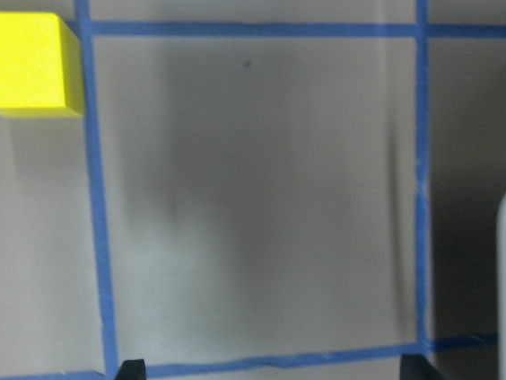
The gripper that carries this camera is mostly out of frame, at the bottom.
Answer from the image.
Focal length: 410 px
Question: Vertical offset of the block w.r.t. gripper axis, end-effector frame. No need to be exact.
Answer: In the tool frame, the up-or-down offset from the tool line to the block is 5 in up.

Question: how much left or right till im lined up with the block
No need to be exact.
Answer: To be in line with the block, the fingertips should slide 5 in to the left.

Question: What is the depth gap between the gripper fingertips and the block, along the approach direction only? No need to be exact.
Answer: To be level with the block, the gripper must still advance 3 in.

